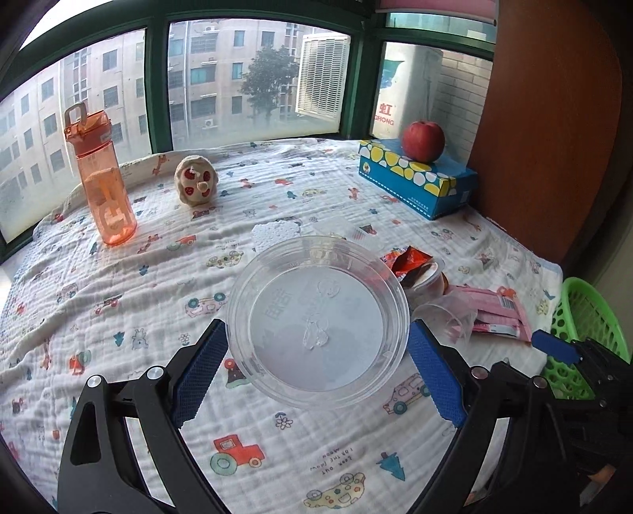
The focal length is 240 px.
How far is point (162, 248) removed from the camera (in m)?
0.29

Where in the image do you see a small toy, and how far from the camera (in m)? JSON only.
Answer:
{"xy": [196, 186], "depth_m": 0.355}

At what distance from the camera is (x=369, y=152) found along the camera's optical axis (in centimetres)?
47.4

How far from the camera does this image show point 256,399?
174 mm

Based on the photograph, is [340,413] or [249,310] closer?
[249,310]

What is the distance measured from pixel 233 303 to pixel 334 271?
6.0cm

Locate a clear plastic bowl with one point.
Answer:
(317, 320)

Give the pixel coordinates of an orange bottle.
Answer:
(101, 182)

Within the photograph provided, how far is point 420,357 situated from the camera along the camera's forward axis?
0.10m

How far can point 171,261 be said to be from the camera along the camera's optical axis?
0.28 metres

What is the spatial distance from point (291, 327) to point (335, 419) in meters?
0.11

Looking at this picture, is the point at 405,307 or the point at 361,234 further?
the point at 361,234

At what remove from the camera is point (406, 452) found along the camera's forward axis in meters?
0.14

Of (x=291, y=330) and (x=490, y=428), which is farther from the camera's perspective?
(x=291, y=330)

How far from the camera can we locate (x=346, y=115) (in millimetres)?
736

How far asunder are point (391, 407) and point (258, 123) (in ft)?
2.32

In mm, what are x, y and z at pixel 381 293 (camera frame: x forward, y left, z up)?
(132, -35, -21)

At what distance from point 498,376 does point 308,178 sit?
490 millimetres

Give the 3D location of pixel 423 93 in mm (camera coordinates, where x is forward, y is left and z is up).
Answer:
(813, -454, 701)

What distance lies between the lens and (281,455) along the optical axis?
13.8 centimetres
